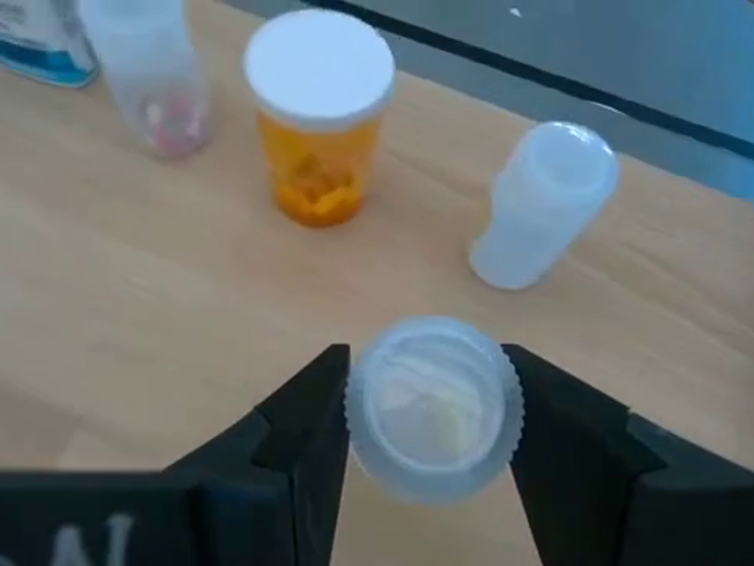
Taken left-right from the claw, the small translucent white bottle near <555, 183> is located 44 mm right.
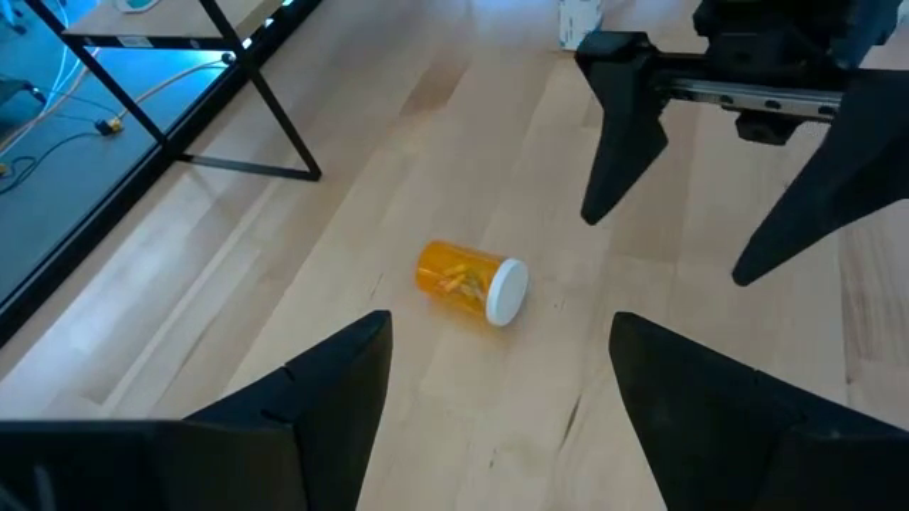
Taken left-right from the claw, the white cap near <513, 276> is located 24 mm right.
